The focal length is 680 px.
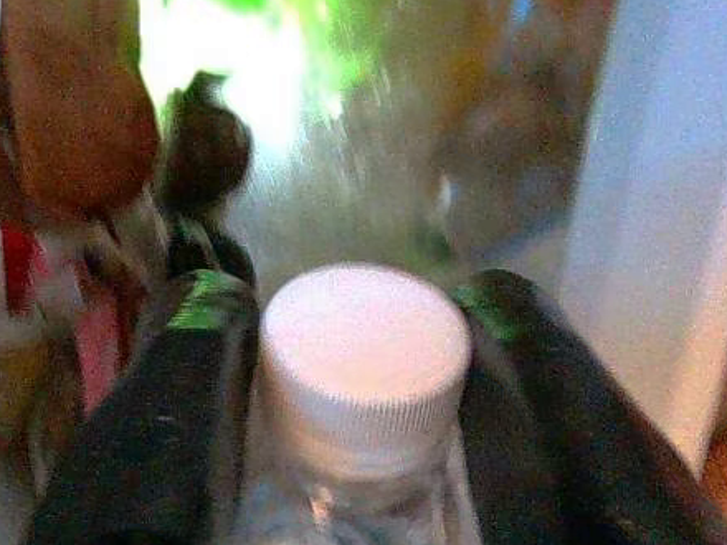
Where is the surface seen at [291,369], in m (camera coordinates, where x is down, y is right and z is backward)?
(0.012, -0.009, -0.082)

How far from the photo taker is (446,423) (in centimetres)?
8.8

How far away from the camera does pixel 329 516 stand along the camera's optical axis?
96mm

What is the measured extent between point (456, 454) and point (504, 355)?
0.020 m

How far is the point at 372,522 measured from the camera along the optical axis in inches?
3.83

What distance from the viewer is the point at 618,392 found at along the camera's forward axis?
2.79 inches

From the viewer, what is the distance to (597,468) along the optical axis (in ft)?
0.208

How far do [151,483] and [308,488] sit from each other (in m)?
0.036

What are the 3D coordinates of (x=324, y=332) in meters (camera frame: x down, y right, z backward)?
(0.008, -0.005, -0.088)

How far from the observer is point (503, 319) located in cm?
8.5

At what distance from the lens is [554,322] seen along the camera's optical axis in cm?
8.3

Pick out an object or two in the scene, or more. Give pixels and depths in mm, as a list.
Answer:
- white cap (362,359): 84 mm

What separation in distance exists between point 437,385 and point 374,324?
0.012m

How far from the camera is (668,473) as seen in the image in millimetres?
64
